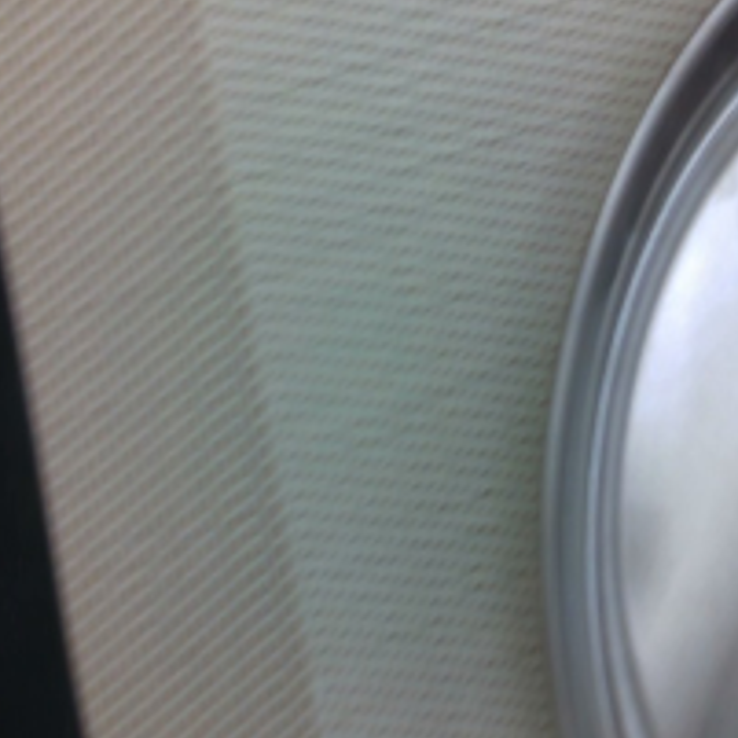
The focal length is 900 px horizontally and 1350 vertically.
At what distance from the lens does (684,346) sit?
17.7 centimetres

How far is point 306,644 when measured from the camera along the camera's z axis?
0.573ft

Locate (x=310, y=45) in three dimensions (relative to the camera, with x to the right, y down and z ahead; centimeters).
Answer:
(-1.1, -4.1, 17.3)

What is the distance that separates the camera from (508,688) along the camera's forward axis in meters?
0.18

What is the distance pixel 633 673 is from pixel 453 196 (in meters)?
0.07

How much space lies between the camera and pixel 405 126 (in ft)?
0.57

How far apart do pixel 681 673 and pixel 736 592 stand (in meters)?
0.01

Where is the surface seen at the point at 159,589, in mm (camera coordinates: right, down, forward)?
(-40, 28, 173)

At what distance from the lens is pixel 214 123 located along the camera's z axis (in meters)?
0.17

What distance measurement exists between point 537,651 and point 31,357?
0.10 meters

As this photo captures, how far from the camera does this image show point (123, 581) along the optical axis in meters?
0.17

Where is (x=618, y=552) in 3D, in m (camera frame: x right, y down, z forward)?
(0.049, 0.024, 0.177)

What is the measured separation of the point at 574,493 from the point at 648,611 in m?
0.02

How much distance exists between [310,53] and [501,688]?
0.09m

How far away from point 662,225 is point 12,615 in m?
0.13

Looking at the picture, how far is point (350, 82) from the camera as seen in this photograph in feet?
0.57

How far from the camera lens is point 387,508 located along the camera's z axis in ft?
0.57

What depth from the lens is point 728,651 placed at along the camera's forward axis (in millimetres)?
180
